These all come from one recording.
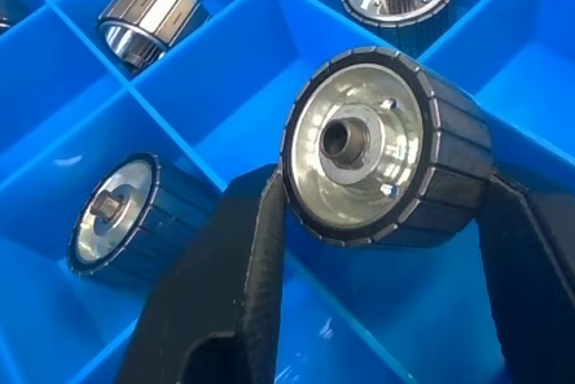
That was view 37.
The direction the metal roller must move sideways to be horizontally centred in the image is left.
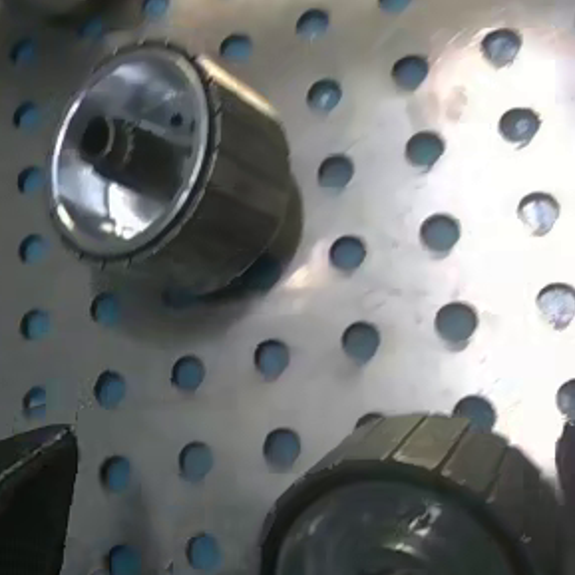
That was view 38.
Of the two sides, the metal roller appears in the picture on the left.
